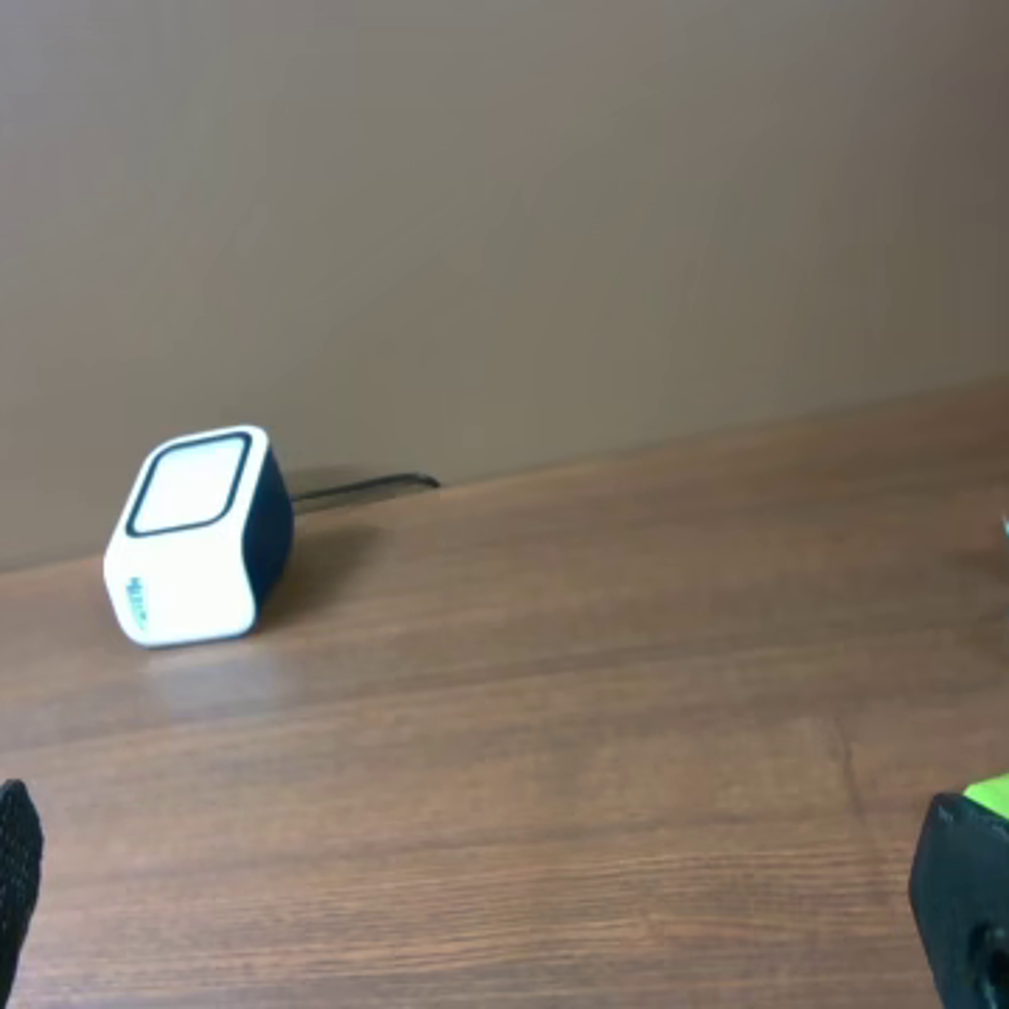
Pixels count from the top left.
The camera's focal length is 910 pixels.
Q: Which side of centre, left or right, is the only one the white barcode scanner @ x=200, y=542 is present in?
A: left
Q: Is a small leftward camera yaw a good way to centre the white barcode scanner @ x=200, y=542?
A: yes
